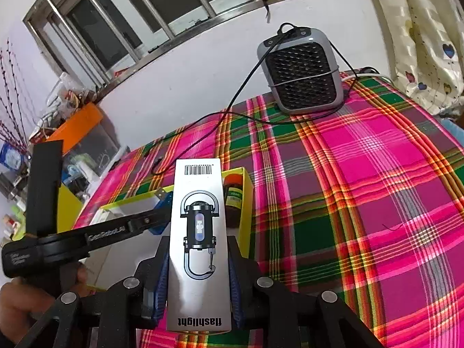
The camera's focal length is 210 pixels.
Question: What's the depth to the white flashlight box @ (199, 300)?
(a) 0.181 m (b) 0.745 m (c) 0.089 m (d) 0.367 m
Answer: (c)

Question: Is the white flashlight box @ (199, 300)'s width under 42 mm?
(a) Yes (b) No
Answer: (a)

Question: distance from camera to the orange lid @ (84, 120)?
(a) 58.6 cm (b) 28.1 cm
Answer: (a)

